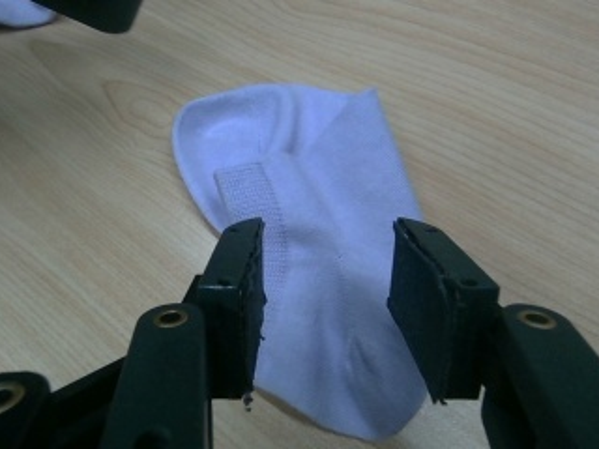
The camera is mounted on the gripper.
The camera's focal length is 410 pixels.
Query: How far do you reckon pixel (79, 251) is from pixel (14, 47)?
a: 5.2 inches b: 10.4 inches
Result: a: 5.2 inches
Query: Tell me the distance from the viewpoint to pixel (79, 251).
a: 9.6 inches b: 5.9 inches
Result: b: 5.9 inches
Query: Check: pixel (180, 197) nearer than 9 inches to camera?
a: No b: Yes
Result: b: Yes
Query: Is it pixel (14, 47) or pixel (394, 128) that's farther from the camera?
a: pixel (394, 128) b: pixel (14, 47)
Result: b: pixel (14, 47)
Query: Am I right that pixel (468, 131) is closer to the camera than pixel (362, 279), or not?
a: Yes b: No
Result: b: No
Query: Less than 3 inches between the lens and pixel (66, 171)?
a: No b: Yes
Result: a: No
